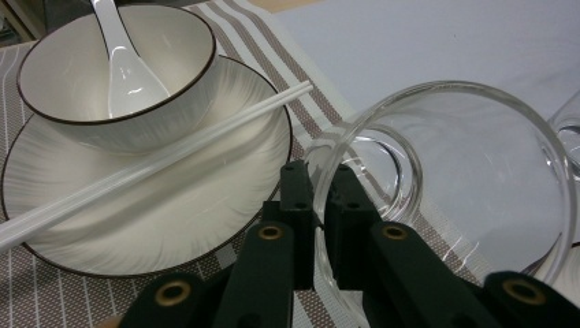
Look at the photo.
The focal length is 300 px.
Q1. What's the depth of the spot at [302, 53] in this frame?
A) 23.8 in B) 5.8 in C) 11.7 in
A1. C

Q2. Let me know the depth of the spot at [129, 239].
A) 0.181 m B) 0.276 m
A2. A

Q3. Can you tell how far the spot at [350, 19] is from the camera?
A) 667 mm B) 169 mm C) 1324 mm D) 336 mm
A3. D

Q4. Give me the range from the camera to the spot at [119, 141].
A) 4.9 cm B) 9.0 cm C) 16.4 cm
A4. C

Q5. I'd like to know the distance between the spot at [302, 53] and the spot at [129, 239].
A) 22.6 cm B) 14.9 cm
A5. A

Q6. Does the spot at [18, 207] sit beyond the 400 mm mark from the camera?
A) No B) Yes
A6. A

